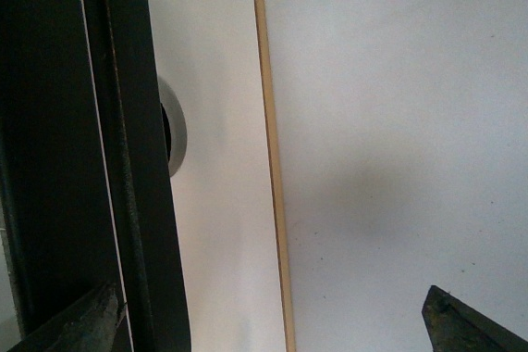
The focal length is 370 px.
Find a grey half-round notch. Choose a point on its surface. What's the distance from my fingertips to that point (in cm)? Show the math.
Where the fingertips would meet: at (269, 294), depth ~ 10.2 cm
Grey half-round notch: at (173, 124), depth ~ 13.7 cm
Ahead = object depth - fingertip depth = 13.7 - 10.2 = 3.5 cm
Right of the fingertips ~ -3.2 cm
Down from the fingertips ~ -5.7 cm
Total distance = sqrt(ahead**2 + right**2 + down**2) = sqrt(3.5**2 + (-3.2)**2 + (-5.7)**2) = 7.4 cm
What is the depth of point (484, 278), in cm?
18.6
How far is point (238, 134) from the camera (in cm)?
18.3
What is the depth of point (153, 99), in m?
0.082
